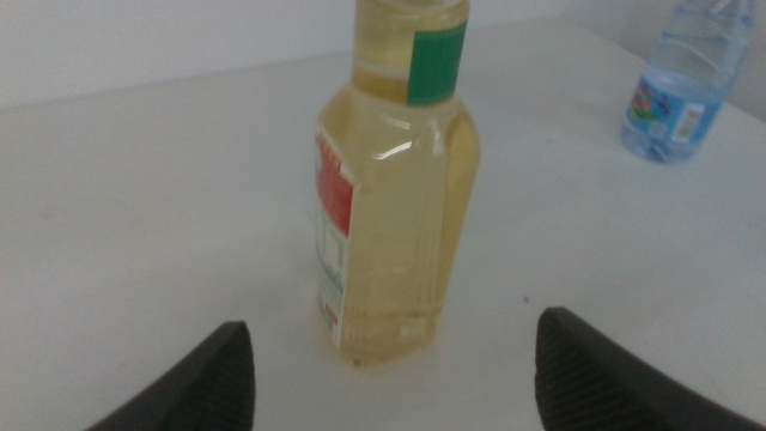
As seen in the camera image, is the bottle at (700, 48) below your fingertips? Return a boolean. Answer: False.
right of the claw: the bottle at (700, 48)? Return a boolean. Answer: true
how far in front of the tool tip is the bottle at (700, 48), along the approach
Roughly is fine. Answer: Still 30 centimetres.
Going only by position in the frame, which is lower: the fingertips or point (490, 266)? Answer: In the frame, the fingertips appear lower than point (490, 266).
